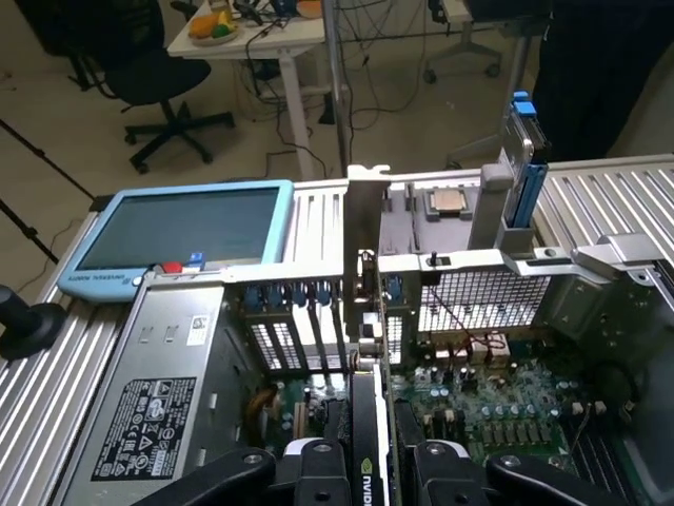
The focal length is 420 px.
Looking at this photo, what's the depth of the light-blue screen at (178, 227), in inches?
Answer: ~23.8 inches
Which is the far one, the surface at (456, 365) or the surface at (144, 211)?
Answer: the surface at (144, 211)
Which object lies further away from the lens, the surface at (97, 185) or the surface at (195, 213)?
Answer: the surface at (97, 185)
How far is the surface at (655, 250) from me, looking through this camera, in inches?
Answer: ~12.4 inches
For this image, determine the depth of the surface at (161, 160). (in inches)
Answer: ~93.8 inches
